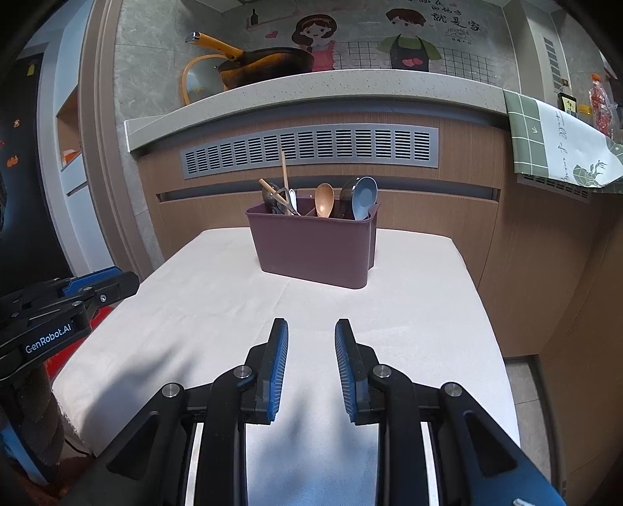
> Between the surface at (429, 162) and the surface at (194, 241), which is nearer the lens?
The surface at (429, 162).
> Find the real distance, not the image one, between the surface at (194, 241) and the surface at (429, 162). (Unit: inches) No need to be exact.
About 22 inches.
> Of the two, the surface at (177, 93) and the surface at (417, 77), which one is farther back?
The surface at (177, 93).
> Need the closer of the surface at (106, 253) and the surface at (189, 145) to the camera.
The surface at (189, 145).
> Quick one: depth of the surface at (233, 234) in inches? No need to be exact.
About 21 inches.
